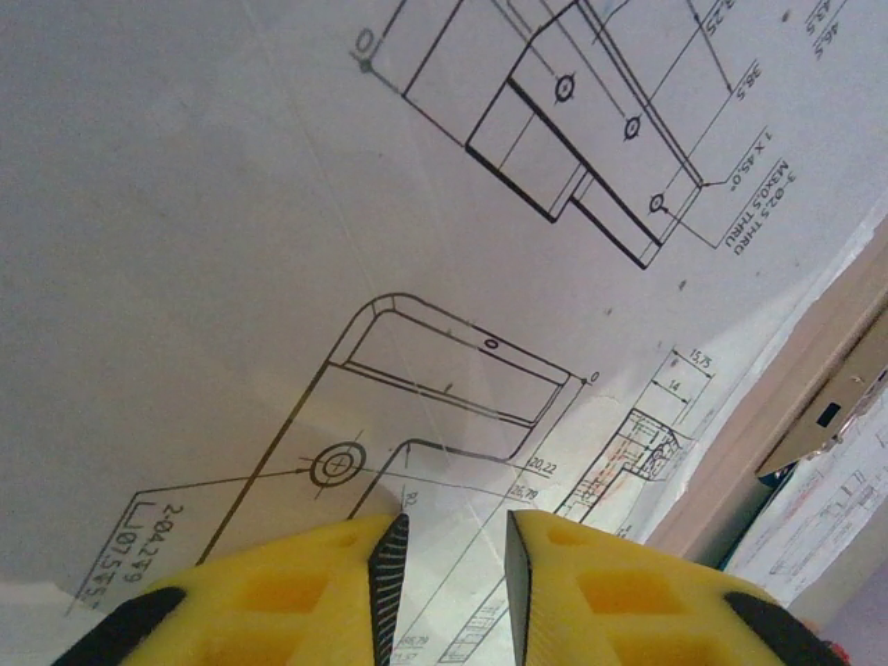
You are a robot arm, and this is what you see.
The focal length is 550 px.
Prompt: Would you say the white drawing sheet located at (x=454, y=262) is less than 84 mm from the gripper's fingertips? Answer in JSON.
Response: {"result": true}

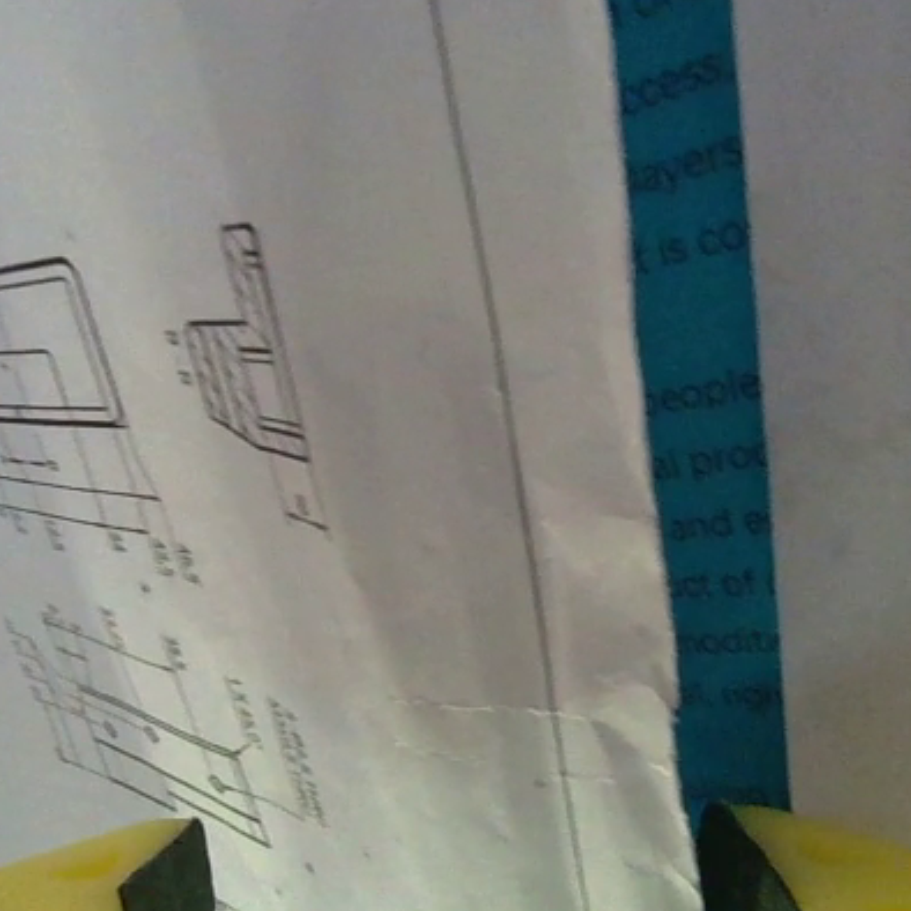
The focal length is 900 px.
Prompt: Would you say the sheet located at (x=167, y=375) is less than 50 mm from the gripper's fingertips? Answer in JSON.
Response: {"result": false}

